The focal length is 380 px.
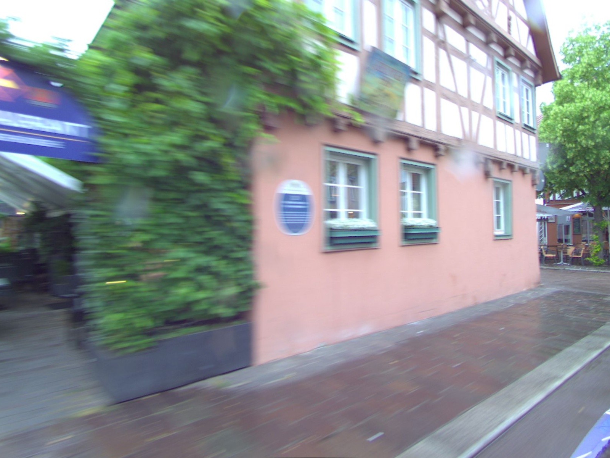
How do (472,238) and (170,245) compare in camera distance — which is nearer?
(170,245)

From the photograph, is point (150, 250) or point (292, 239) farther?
point (292, 239)

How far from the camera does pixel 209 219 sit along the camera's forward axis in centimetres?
395

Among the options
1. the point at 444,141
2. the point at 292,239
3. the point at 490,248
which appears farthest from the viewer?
the point at 490,248

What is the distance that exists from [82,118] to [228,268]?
1831 mm

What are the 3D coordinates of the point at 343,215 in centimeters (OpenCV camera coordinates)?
(54, -18, 529)

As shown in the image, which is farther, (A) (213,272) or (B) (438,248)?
(B) (438,248)

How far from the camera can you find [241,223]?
4.02 metres

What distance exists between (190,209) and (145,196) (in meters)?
0.44

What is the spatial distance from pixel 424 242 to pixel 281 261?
9.69ft

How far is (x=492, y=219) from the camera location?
8.00 metres

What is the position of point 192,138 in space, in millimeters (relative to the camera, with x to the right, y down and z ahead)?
(-1119, -872, 3801)

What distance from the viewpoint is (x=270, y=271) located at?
13.9 feet

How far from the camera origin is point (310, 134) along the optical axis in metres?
4.68

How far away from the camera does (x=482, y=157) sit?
24.5ft

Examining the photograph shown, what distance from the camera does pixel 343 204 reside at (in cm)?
529

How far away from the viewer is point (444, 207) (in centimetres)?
667

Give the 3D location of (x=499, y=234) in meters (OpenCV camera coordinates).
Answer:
(4.27, 0.13, 8.19)

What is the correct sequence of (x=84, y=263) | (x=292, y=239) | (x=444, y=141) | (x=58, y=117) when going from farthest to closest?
(x=444, y=141) → (x=292, y=239) → (x=84, y=263) → (x=58, y=117)

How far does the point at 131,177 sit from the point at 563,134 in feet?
51.4

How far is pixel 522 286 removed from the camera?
29.7 feet

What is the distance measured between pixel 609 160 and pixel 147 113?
16.2 metres

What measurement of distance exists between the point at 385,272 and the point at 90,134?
4.05 meters
